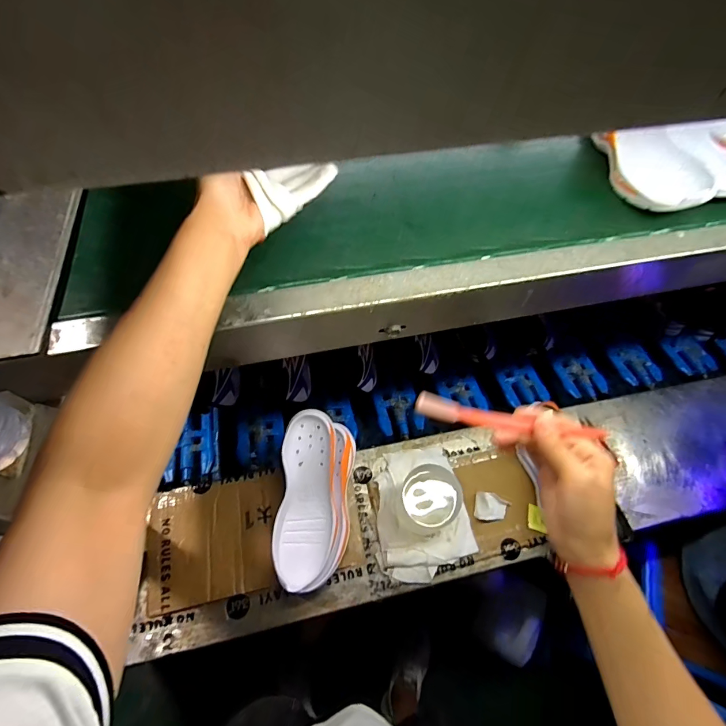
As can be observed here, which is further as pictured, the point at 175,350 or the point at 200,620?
the point at 200,620

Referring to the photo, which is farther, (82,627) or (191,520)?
(191,520)

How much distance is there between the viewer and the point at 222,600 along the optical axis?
576mm

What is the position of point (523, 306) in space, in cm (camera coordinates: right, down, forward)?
(19.9, -7.0, 47.3)

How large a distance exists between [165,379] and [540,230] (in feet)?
1.473

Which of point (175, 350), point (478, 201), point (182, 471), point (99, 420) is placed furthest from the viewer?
point (182, 471)

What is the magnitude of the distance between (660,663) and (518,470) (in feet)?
1.325

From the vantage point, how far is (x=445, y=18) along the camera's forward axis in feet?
2.002

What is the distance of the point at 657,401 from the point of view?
0.788 metres

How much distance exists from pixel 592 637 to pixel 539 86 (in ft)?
2.521

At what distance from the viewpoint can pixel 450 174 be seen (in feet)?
1.748

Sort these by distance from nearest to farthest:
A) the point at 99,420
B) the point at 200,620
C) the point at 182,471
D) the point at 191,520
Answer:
the point at 99,420, the point at 200,620, the point at 191,520, the point at 182,471

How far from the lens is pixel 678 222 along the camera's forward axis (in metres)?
0.494

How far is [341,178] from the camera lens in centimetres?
50.4

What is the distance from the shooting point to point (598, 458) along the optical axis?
0.319 m

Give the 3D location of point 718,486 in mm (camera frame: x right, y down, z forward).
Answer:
(654, 228, 704)

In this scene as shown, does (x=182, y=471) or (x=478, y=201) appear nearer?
(x=478, y=201)

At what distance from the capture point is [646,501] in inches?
27.00

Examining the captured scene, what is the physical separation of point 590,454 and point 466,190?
1.204 feet

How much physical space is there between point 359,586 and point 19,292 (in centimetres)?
57.9

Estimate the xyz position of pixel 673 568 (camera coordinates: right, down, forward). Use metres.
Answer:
(0.669, 0.444, 0.824)

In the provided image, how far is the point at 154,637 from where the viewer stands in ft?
1.805

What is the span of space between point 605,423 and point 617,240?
42.7 cm
